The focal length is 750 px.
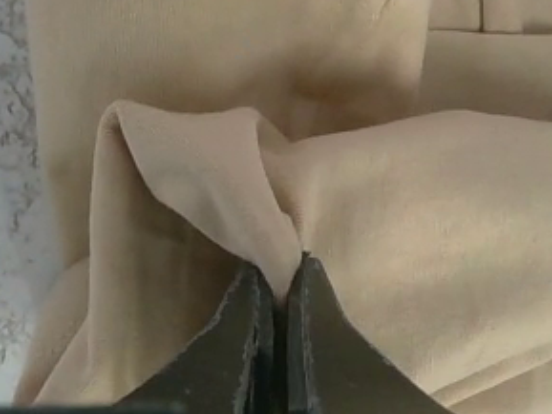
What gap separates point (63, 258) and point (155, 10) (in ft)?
0.239

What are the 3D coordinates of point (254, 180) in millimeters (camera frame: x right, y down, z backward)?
(-4, -5, -141)

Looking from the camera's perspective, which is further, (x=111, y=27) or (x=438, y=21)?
(x=438, y=21)

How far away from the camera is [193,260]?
0.158m

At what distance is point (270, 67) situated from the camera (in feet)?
0.588

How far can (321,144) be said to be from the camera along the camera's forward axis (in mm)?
159

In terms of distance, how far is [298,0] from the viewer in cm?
17.2

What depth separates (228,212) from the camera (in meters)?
0.140

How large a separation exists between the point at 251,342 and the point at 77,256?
4.13 inches

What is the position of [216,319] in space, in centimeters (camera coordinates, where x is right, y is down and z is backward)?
(-0.9, 1.7, -11.1)

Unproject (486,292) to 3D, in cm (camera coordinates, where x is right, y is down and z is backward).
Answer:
(4.8, 2.0, -17.1)

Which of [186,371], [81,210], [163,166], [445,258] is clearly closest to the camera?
[186,371]

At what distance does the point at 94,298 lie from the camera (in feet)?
0.497

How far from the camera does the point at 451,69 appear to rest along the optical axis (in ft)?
0.723

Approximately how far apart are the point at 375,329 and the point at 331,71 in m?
0.065

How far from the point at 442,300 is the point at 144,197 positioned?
6.9cm

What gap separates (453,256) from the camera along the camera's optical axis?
168 millimetres

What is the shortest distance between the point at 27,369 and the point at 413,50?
0.412ft

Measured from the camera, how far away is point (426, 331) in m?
0.166

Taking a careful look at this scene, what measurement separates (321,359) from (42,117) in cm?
10.6

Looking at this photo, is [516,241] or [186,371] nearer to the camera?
[186,371]

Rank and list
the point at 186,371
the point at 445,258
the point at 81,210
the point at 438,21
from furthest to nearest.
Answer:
1. the point at 438,21
2. the point at 81,210
3. the point at 445,258
4. the point at 186,371

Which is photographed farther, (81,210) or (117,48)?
(81,210)
